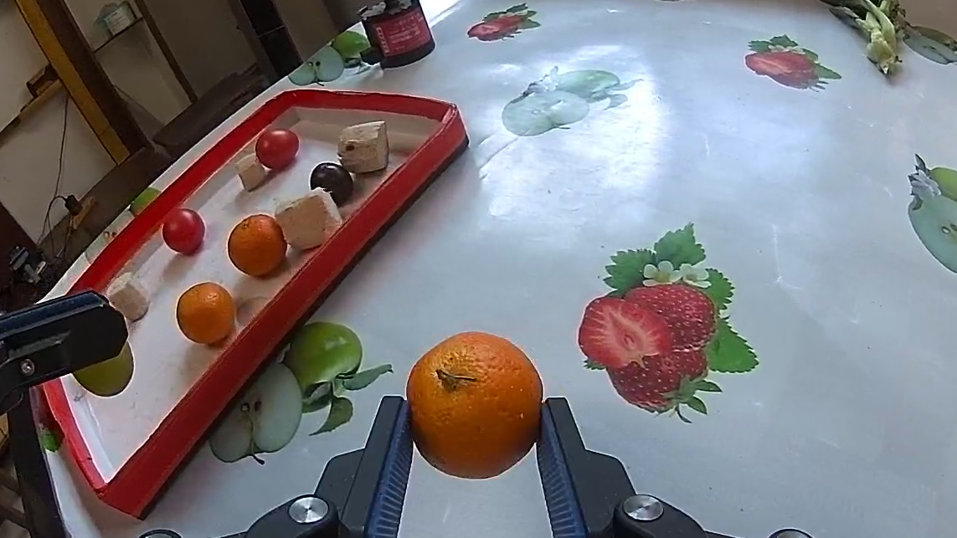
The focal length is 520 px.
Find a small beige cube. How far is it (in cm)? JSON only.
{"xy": [311, 218], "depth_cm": 27.9}
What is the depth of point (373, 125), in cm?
30.8
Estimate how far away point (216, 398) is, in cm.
21.7
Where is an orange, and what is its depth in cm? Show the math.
Position in the image: (473, 391)
Edge pixels: (474, 332), (474, 478)
Size in the image = 478 − 332 = 146 px
Actual size ≈ 3.4 cm
Distance from the camera = focal length × actual size ÷ size in the image = 520 × 3.4 ÷ 146 = 12.1 cm
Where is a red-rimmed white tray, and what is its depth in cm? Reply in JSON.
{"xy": [175, 411], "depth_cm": 20.1}
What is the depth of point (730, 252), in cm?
21.6
